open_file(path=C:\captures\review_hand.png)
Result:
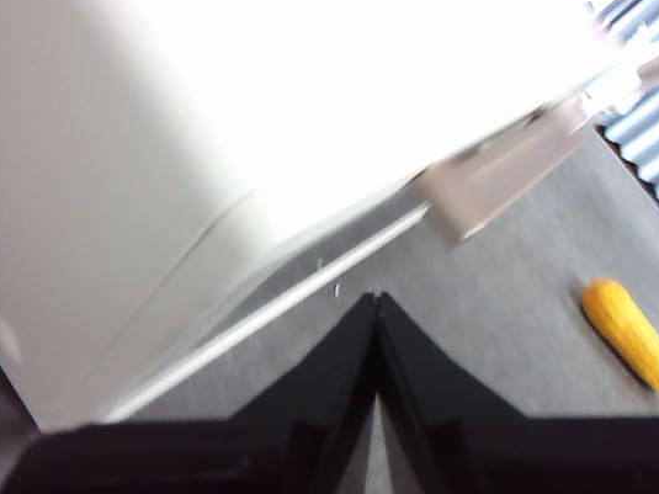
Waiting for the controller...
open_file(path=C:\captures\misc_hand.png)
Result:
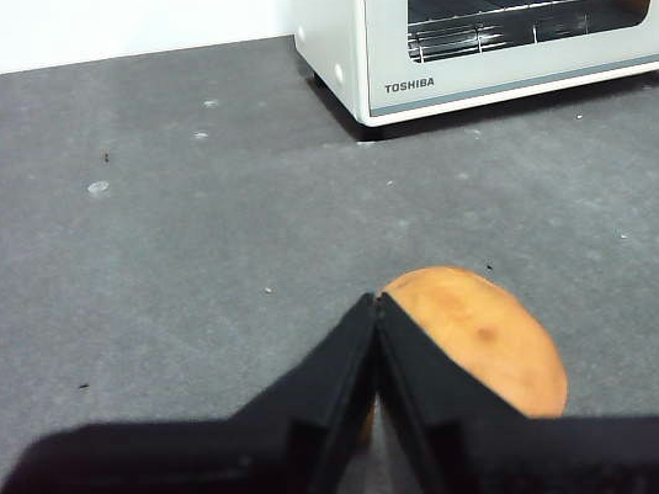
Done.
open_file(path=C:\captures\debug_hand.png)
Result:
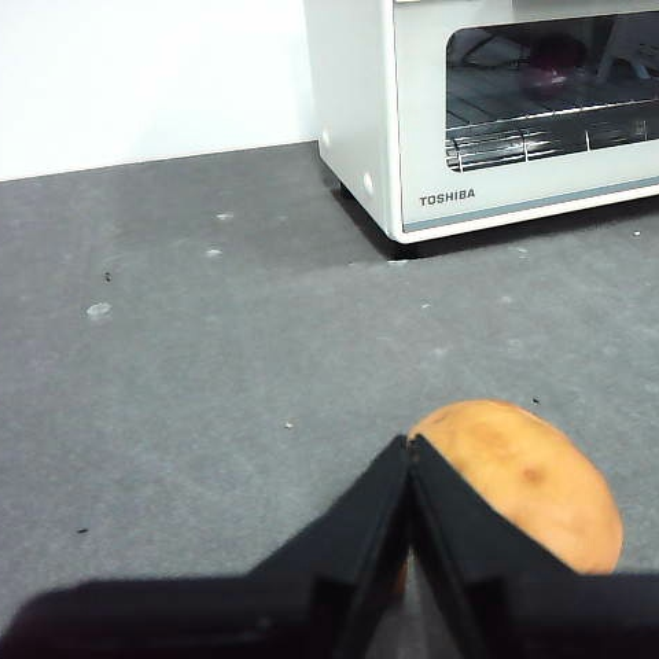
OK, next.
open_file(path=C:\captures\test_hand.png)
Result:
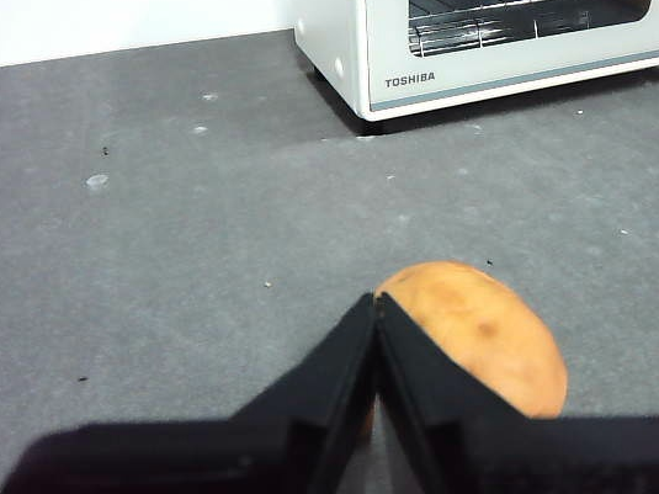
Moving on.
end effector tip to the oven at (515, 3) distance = 14.9 inches
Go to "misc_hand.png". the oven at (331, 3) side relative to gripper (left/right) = left
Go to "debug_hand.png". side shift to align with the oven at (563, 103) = right: 4.2 inches
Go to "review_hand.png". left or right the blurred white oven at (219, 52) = left
